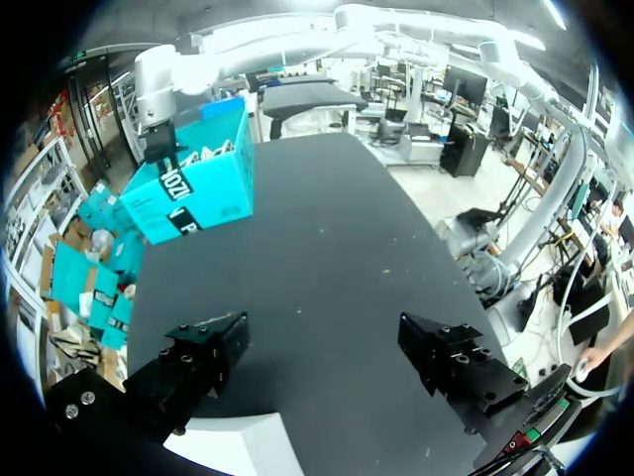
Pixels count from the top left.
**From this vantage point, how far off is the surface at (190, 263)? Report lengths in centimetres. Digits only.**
36.3

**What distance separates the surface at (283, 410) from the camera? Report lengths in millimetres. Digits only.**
214

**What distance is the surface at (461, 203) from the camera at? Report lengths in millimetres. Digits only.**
1602

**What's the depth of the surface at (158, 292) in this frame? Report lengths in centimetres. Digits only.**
31.9

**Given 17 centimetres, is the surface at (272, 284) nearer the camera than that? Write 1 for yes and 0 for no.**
0

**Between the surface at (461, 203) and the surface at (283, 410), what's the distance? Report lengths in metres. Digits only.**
2.009

